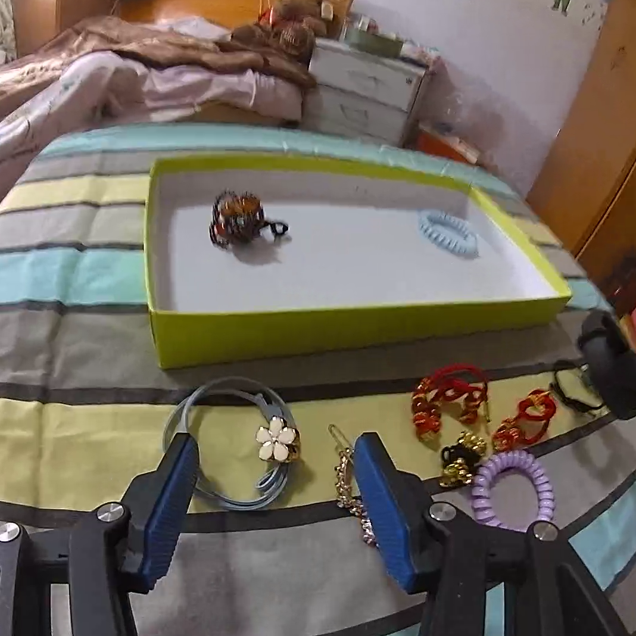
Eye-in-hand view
- Which one is closer to the lens, the lime-green box or the white flower, in this image?
- the white flower
- How wide must the gripper open to fit around the white flower?
- 1.5 cm
- If you measured straight from the white flower at (277, 440) to the lime-green box at (353, 277) with a ruler, what would you get?
- 11.9 cm
